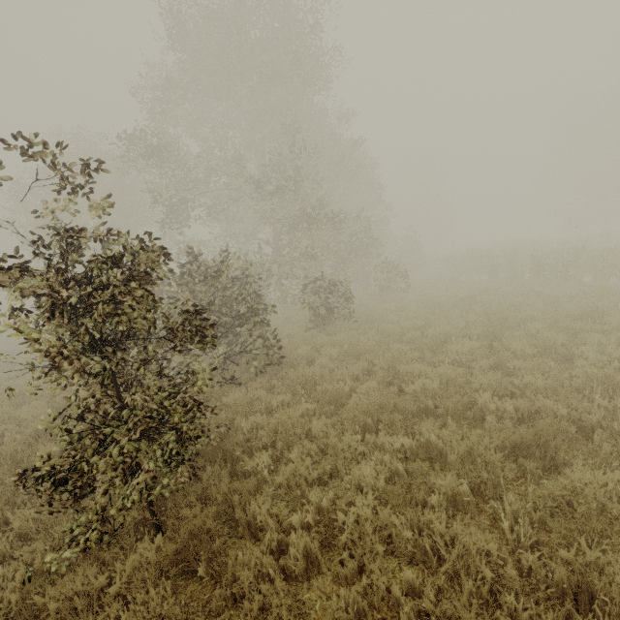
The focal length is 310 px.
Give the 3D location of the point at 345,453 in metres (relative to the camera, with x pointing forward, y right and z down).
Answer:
(4.59, 0.52, 2.13)

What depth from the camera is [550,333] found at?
8070mm

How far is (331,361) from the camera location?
880cm

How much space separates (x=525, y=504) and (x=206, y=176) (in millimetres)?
19383

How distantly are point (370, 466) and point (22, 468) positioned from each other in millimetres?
6146

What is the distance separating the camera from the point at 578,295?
38.5 ft

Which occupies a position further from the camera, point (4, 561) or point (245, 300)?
point (245, 300)

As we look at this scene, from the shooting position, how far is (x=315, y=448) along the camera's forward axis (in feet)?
14.5

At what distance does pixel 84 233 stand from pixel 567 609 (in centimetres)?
492

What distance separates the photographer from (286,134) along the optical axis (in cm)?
1545

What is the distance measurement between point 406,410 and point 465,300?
30.2 ft

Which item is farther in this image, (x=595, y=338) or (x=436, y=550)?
(x=595, y=338)

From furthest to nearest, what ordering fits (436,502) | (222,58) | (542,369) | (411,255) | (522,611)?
(411,255)
(222,58)
(542,369)
(436,502)
(522,611)

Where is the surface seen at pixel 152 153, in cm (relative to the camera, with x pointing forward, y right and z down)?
(1386, -704, -699)

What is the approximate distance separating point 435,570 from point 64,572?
11.4 ft

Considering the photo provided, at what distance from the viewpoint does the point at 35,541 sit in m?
3.83

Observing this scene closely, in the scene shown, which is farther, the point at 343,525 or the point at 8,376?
the point at 8,376

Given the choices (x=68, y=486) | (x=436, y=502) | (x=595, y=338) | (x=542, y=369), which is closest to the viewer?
(x=68, y=486)

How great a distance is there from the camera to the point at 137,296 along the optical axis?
2846mm

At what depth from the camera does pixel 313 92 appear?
15.6 metres

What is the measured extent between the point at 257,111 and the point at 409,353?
15.4m

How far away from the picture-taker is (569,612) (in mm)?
2588
